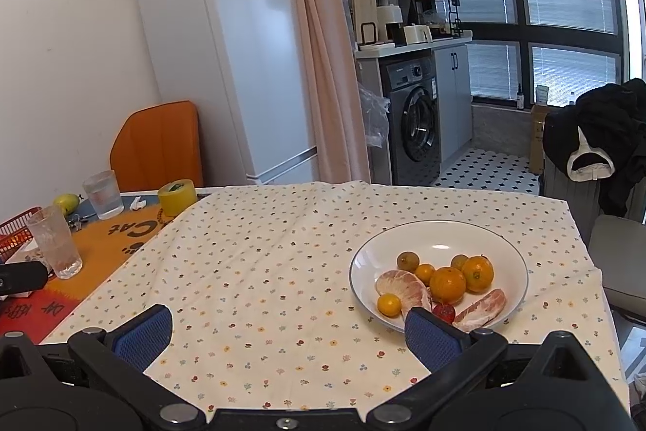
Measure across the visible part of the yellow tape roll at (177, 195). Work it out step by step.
True size ≈ 7.8 cm
Edge pixels: (160, 203), (196, 192)
Apparent size = sqrt((196 - 160)^2 + (203 - 192)^2) = 38 px
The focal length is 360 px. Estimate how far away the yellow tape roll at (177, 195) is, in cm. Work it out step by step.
Depth = focal length * true size / apparent size = 360 * 7.8 / 38 = 73.9 cm
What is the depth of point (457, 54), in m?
2.139
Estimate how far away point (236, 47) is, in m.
1.068
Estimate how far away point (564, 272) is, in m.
0.355
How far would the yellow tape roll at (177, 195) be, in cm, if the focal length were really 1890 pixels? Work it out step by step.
Depth = focal length * true size / apparent size = 1890 * 7.8 / 38 = 387.9 cm
